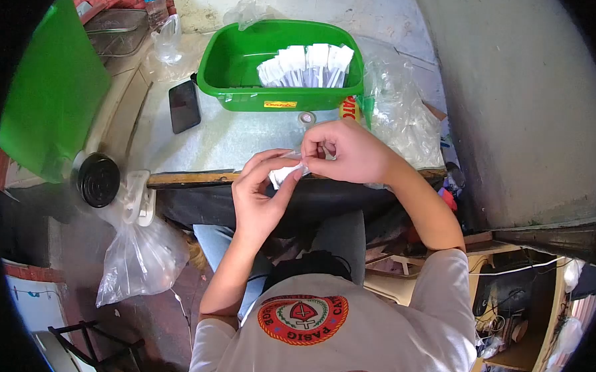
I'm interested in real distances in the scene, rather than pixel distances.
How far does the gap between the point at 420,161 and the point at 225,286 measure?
51.5cm

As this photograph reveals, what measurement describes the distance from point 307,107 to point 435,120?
374 millimetres

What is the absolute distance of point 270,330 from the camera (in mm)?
239

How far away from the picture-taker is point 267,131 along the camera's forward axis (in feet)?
1.56

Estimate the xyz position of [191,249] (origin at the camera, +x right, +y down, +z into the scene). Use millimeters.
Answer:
(-574, 338, 957)

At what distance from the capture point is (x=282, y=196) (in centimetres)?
26.2

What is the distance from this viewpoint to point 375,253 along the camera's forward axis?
3.705ft

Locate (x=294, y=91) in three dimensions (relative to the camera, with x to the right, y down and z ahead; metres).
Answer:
(-0.007, -0.187, 0.372)

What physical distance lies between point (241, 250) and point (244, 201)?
3.03 inches

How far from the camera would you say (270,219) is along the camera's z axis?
25.9cm

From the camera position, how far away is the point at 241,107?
1.426ft

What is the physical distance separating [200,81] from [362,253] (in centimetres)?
67.4

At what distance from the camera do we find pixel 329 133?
8.84 inches

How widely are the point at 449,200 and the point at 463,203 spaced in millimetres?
408

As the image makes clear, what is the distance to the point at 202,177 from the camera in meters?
0.42

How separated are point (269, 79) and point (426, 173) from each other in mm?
494

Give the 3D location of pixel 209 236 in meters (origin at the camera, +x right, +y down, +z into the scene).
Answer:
(-0.261, 0.147, 0.545)

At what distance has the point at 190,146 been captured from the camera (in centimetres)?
44.0
